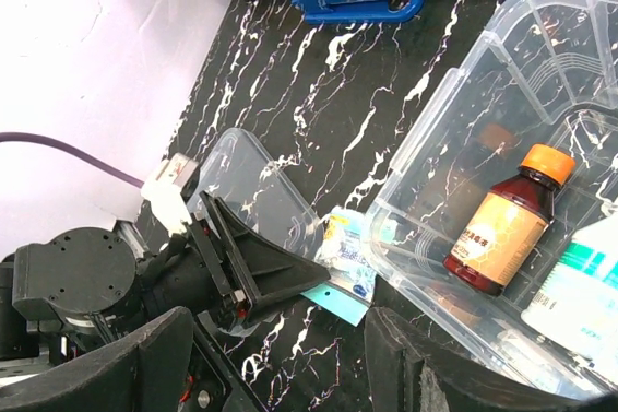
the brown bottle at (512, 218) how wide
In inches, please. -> about 1.6 in
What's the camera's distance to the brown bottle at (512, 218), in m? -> about 0.268 m
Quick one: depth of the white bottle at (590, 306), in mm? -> about 233 mm
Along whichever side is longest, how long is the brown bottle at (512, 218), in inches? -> about 3.9 in
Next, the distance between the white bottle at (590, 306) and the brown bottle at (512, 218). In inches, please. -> about 2.7 in
